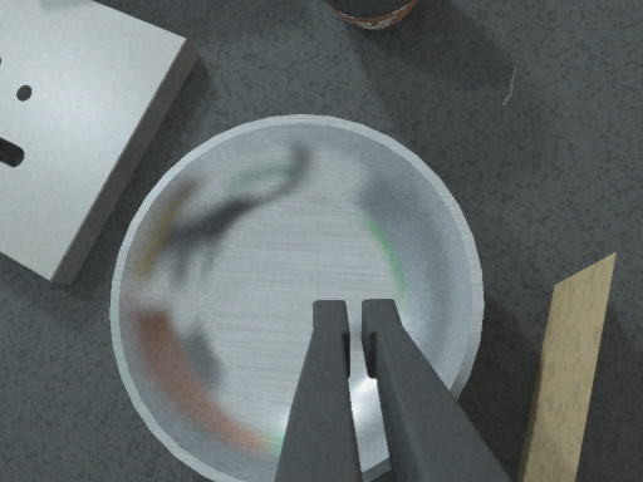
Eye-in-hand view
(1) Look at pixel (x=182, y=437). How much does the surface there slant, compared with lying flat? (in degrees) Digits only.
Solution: 60
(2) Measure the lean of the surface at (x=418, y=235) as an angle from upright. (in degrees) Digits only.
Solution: 47
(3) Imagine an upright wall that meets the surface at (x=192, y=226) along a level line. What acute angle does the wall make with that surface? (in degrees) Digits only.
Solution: 47
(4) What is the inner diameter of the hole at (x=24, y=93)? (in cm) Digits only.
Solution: 0.7
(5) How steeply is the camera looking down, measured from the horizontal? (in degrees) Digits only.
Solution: 74
